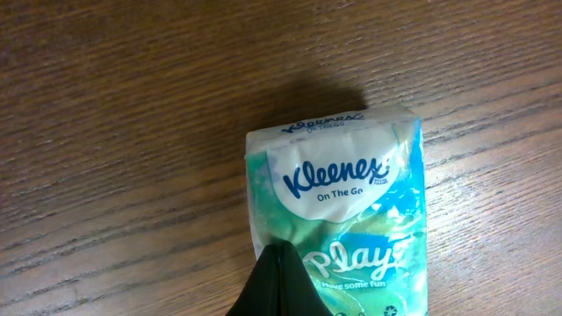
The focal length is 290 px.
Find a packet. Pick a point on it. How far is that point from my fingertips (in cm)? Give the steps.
Where the fingertips would meet: pixel (279, 259), depth ≈ 9.5 cm
Packet: pixel (335, 166), depth ≈ 8.4 cm
Ahead = object depth - fingertip depth = 8.4 - 9.5 = -1.1 cm
Right of the fingertips ≈ 1.7 cm
Down from the fingertips ≈ -3.1 cm
Distance = √(ahead² + right² + down²) = √((-1.1)² + 1.7² + (-3.1)²) = 3.7 cm
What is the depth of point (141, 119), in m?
0.092
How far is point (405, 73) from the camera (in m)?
0.107
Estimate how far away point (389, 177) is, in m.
0.085
